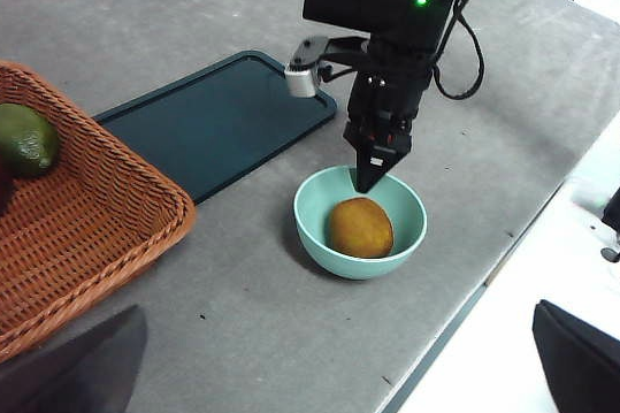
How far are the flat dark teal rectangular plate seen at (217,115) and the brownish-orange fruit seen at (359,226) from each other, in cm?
24.0

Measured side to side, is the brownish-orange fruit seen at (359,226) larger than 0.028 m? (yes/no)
yes

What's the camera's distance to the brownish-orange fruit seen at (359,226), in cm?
46.4

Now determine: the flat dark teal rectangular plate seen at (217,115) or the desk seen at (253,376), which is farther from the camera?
flat dark teal rectangular plate

